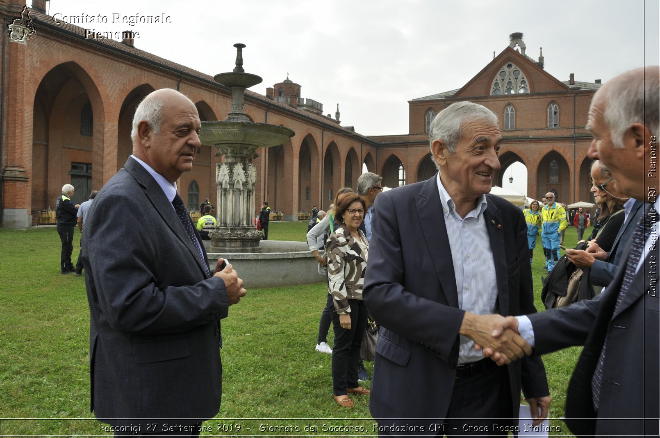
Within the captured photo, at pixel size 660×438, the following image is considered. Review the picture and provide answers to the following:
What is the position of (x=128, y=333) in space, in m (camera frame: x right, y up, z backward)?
(-0.76, -0.44, -1.73)

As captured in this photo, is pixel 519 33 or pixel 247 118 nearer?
pixel 247 118

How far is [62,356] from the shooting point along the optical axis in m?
4.81

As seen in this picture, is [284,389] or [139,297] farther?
[284,389]

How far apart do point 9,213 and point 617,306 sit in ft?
71.8

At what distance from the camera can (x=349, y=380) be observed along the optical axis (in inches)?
163

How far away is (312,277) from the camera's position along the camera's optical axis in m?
9.30

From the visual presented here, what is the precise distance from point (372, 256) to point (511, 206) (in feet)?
2.48

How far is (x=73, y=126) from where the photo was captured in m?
26.0

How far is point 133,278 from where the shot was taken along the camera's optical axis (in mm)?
1645

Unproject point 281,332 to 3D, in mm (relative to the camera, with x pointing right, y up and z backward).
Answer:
(-626, -1472, -5945)

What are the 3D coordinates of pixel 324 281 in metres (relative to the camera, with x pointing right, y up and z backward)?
(-0.11, -1.33, -9.79)

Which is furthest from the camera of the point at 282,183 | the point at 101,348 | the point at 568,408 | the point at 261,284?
the point at 282,183

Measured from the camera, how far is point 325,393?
409cm

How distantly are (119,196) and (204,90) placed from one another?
1119 inches

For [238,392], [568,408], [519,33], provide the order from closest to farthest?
[568,408], [238,392], [519,33]

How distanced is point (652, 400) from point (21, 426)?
3.91 meters

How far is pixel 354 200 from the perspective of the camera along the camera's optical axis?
423cm

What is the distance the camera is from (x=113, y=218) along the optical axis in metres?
1.68

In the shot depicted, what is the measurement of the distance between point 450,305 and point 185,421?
1.16m

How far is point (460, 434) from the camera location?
72.4 inches

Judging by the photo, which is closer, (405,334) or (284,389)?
(405,334)

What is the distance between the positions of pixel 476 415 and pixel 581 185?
4502 centimetres
